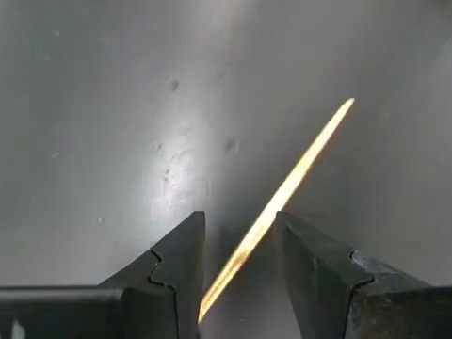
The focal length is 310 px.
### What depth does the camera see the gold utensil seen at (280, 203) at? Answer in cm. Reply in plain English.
Roughly 15.2 centimetres.

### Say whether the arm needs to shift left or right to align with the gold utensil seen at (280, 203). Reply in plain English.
Looks like right.

